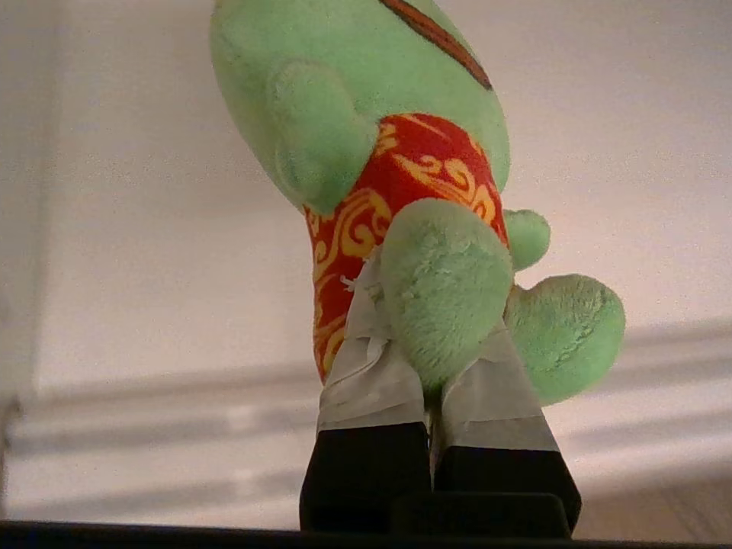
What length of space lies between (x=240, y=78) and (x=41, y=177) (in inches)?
9.61

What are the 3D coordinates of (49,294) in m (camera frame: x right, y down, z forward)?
(-0.207, 0.013, 0.325)

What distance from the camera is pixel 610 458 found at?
35.9 centimetres

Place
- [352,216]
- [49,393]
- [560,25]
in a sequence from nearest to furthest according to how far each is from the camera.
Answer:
[352,216] → [49,393] → [560,25]

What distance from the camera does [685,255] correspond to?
0.406 m

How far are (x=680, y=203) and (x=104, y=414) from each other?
1.547ft

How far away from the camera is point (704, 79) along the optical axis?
1.515ft

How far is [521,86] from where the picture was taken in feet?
1.401

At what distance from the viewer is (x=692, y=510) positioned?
42.1 centimetres

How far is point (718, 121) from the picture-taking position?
0.451m

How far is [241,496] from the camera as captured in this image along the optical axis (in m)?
0.318

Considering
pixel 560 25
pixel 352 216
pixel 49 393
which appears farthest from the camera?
pixel 560 25

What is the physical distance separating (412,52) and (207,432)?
267 mm

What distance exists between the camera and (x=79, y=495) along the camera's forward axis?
0.998ft

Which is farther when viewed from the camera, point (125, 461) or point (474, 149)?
point (125, 461)

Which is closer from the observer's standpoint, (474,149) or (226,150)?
(474,149)

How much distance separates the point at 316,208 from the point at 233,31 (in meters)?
0.061

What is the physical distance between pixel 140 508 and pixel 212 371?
3.69 inches

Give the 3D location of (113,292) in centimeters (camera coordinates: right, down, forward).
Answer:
(-16.9, 1.2, 33.3)

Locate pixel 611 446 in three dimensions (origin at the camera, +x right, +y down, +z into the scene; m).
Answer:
(0.181, 0.127, 0.362)

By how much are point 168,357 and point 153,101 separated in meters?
0.194

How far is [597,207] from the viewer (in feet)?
1.332

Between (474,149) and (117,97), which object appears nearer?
(474,149)
